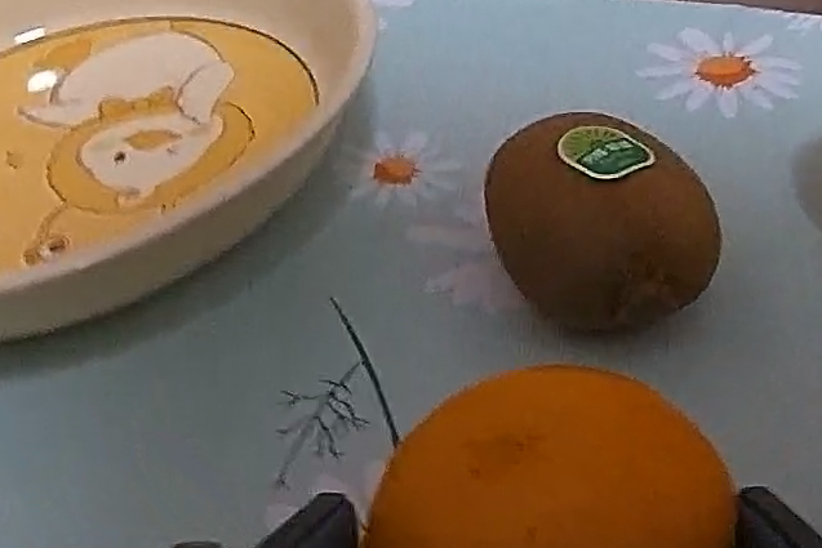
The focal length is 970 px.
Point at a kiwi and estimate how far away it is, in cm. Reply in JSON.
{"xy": [603, 223], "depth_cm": 20.3}
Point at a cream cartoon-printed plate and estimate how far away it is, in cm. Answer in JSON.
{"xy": [57, 137], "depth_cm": 27.6}
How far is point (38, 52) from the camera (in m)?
0.314
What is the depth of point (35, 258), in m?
0.233
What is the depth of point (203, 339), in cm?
22.2
